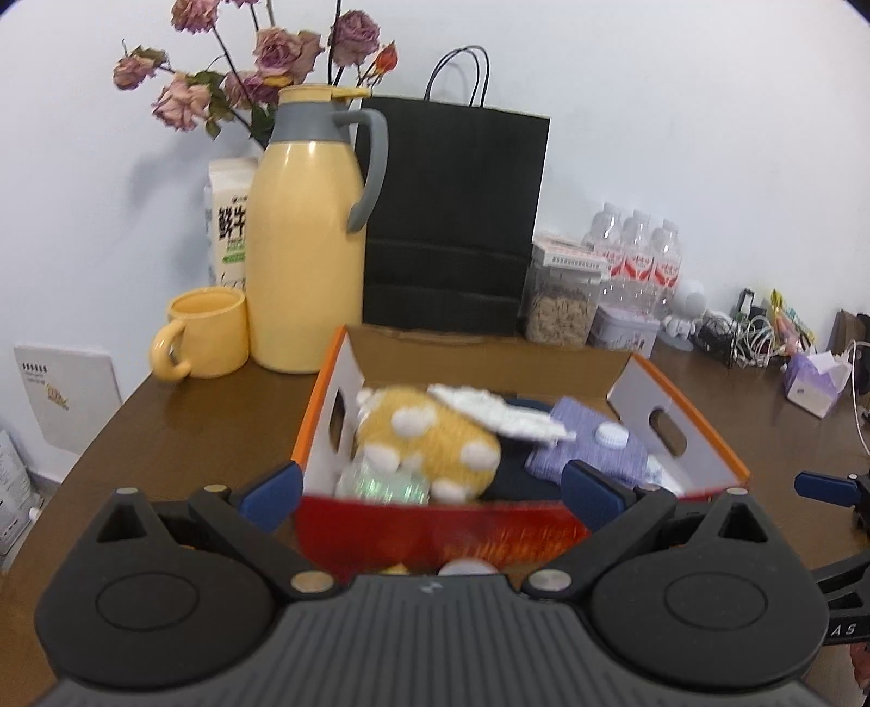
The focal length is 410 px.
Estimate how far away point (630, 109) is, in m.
0.538
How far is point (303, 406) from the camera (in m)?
0.388
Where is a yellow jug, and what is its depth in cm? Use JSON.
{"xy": [309, 202], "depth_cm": 36.4}
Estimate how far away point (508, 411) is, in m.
0.278
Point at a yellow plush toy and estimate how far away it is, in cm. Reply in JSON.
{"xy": [406, 430], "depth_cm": 25.1}
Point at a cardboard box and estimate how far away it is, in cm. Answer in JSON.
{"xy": [348, 538], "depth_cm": 21.4}
